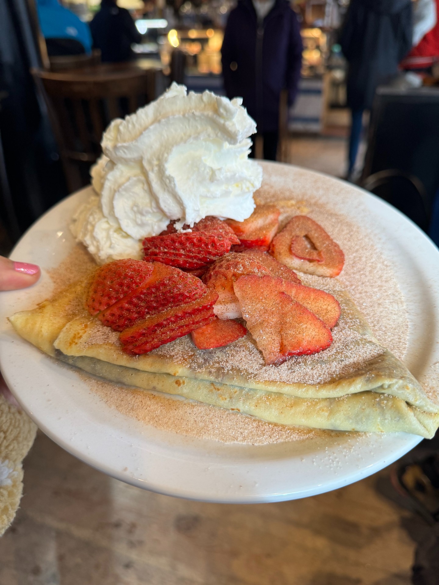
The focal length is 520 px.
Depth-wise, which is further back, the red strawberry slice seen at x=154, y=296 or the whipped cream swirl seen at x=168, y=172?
The whipped cream swirl.
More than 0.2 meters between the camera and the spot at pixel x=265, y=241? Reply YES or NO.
YES.
